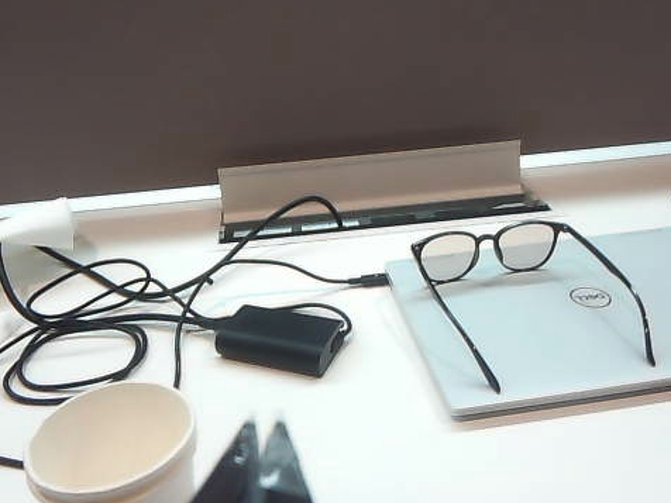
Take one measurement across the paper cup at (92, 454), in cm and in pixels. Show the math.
True size ≈ 7.3 cm
Opposite edges: (24, 454), (193, 454)
Apparent size = 193 - 24 = 169 px
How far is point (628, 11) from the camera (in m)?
0.78
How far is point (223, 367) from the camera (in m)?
0.49
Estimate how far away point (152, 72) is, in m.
0.75
